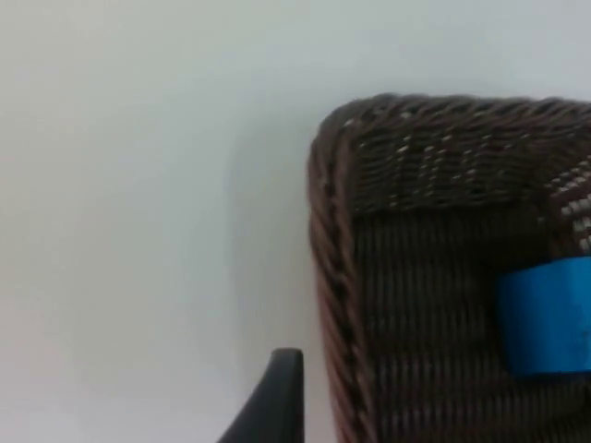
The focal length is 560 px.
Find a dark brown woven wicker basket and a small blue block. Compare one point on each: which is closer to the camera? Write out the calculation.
Dark brown woven wicker basket: pixel (444, 194), depth ≈ 30.1 cm
Small blue block: pixel (542, 300), depth ≈ 26.7 cm
Comparison: 26.7 < 30.1
Answer: small blue block
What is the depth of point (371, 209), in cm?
29.1
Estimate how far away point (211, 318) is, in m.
0.27
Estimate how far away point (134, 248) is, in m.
0.27
